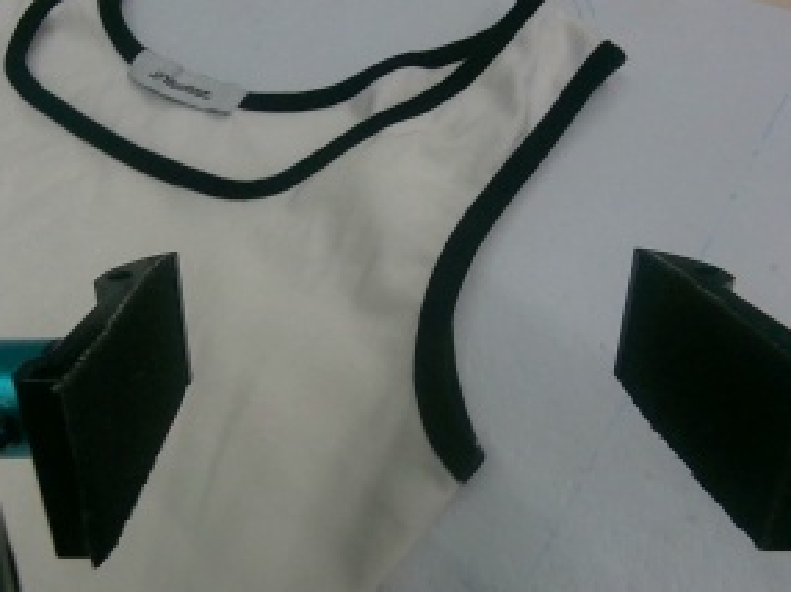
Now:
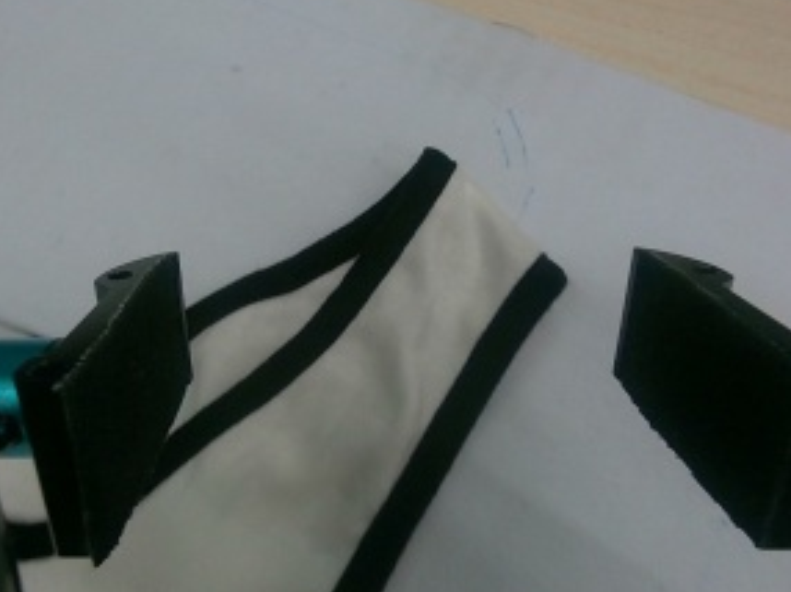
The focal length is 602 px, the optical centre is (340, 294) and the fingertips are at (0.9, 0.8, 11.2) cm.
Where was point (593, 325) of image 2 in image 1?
[634, 105]
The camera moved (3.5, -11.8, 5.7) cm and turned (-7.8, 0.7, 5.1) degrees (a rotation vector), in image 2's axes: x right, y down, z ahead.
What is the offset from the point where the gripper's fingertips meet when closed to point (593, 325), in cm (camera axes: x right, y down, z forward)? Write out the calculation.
Same point in image 1: (634, 105)
Lens distortion: small
Corrected for the turn = (634, 105) rotated by (7.8, -0.7, -5.1) degrees = (619, -15)
Disparity in y = -15 - 325 = -340 px
Pixels from centre = -15 - 294 = -309 px
Depth = (focal length · move down - pixels from centre · move ahead) / disparity = (602 · (-11.8) - (-309) · 5.7) / (-340) = (-7103.6 - (-1761.3)) / (-340) = -5342.3 / (-340) = 15.7 cm
Right of the camera = (x - centre x) · depth / focal length = (593 - 340) · 15.7 / 602 = 6.6 cm
Down from the camera = (y - centre y) · depth / focal length = (325 - 294) · 15.7 / 602 = 0.8 cm
Offset = (right, down, depth) - fingertips = (6.6, 0.8, 15.7) - (0.9, 0.8, 11.2) = (5.7, 0.0, 4.5) cm
Would the fingertips close on that exact spot? no
